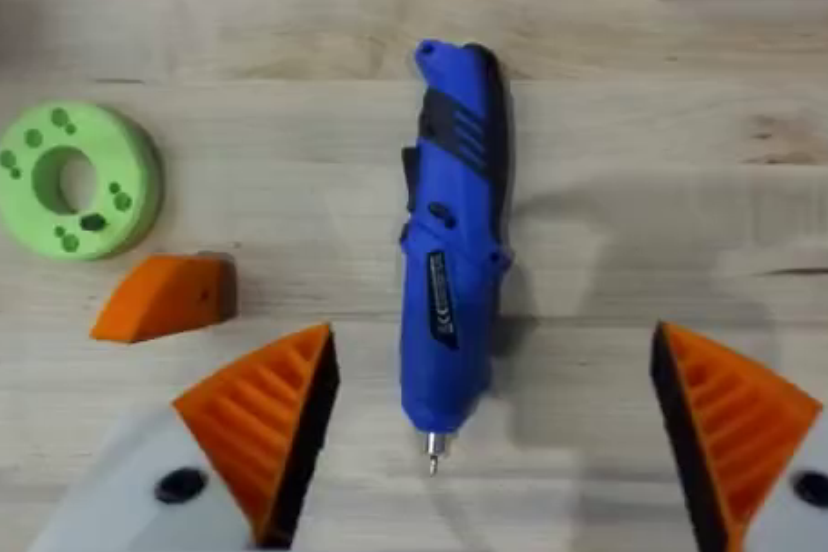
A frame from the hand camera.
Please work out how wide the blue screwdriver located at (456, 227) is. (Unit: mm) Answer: 56
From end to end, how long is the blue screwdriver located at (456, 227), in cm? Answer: 20.0
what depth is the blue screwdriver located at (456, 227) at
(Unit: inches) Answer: 13.2
